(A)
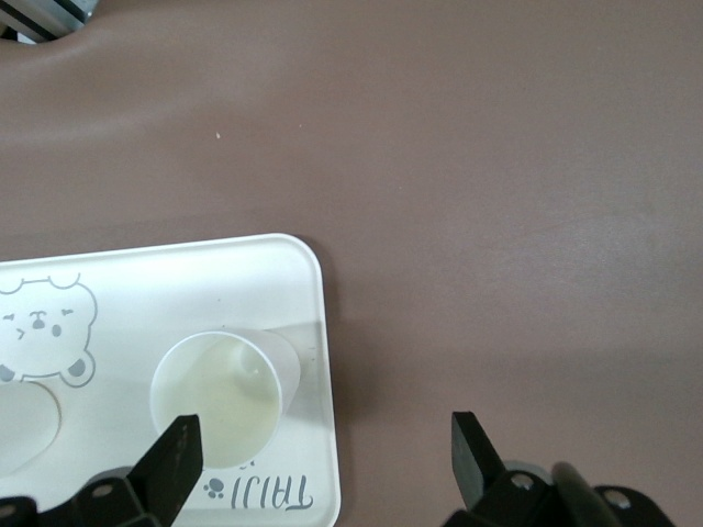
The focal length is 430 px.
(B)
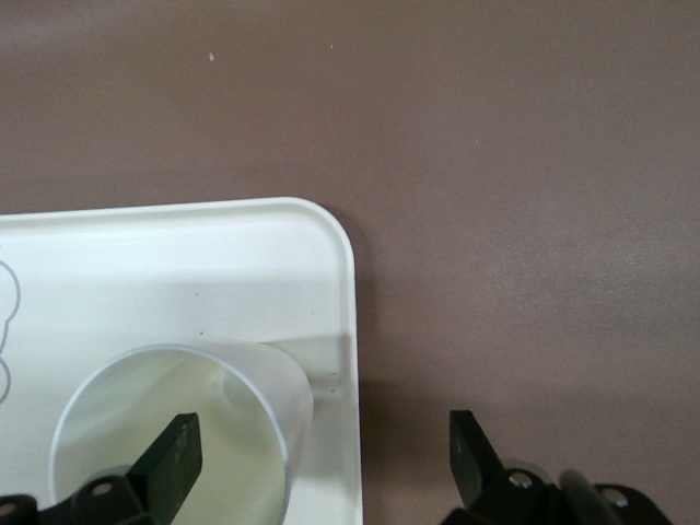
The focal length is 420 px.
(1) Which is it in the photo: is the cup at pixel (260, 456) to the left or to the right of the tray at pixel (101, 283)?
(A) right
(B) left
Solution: (A)
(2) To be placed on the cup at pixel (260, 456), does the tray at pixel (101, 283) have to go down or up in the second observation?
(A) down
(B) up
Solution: (A)
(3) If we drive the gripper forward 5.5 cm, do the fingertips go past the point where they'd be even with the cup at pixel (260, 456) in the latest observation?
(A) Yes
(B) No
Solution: (A)
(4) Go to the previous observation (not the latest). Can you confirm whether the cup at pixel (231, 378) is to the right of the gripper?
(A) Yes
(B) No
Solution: (B)
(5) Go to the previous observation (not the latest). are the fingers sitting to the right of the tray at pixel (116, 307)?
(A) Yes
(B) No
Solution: (A)
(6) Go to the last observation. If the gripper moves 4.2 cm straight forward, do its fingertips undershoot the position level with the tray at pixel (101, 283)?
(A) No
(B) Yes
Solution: (B)
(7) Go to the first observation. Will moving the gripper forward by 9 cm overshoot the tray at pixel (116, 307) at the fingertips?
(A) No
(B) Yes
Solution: (A)
